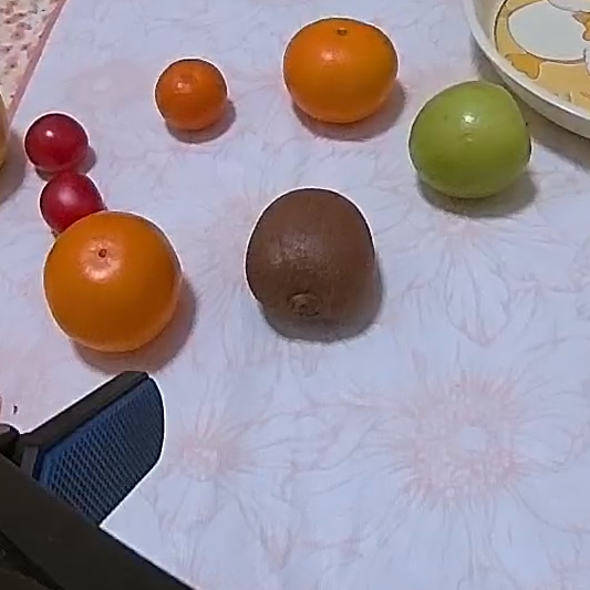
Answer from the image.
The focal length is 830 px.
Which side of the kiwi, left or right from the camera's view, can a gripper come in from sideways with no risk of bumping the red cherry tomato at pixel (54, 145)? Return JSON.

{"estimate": "right"}

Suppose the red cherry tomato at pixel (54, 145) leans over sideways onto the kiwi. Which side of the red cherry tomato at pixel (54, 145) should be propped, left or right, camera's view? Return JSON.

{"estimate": "right"}

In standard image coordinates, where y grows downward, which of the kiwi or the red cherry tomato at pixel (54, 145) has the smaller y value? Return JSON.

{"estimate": "the red cherry tomato"}

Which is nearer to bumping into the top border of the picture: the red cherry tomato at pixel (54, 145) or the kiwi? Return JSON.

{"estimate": "the red cherry tomato"}

